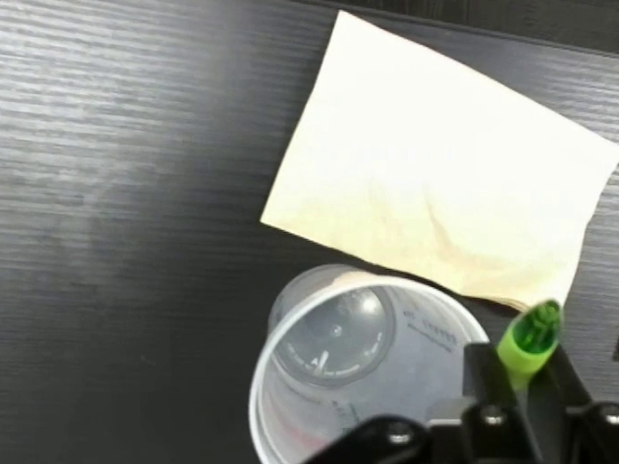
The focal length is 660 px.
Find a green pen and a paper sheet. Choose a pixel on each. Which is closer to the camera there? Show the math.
Green pen: at (528, 342), depth: about 15.2 cm
Paper sheet: at (440, 180), depth: about 33.3 cm
Compare the depths: 15.2 < 33.3
Answer: green pen
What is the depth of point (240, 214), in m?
0.318
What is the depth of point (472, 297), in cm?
34.4
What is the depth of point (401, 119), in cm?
32.2
